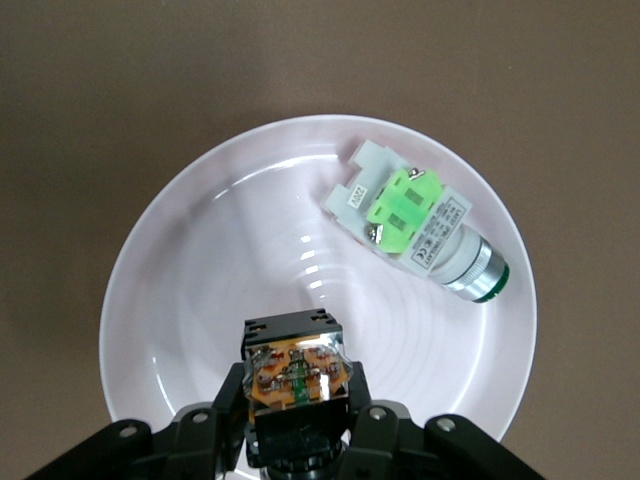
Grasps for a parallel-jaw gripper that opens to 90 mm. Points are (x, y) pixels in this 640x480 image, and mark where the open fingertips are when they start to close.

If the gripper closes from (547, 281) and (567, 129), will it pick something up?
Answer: No

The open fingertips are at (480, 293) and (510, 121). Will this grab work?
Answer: No

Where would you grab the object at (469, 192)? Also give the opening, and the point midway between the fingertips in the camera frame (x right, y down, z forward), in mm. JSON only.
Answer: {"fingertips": [[340, 268], [357, 94]], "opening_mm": 73, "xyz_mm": [11, -25, 163]}

